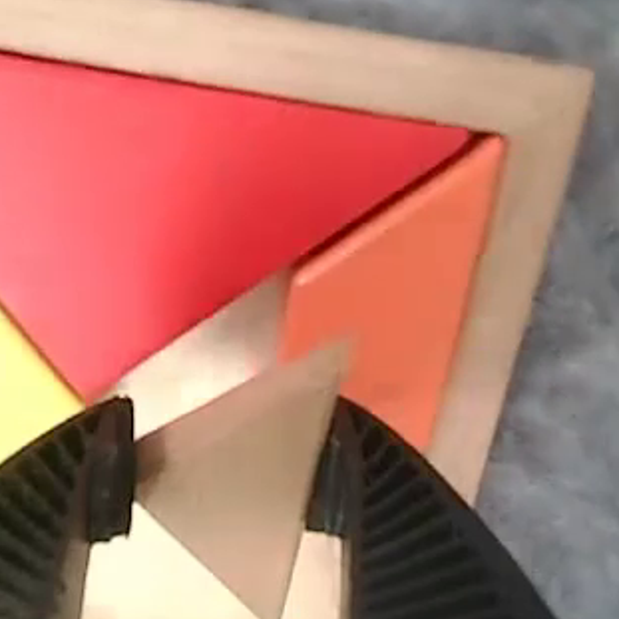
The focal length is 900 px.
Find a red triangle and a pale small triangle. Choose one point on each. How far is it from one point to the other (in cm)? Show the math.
Red triangle: pixel (114, 188), depth ≈ 13.0 cm
Pale small triangle: pixel (233, 516), depth ≈ 11.7 cm
Gap in the image plane ≈ 4.7 cm
Depth gap = 13.0 - 11.7 = 1.3 cm
Distance = √(gap in the image plane² + depth gap²) = √(4.7² + 1.3²) = 4.9 cm
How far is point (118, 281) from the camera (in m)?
0.136
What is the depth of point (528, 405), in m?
0.150
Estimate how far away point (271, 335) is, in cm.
14.1
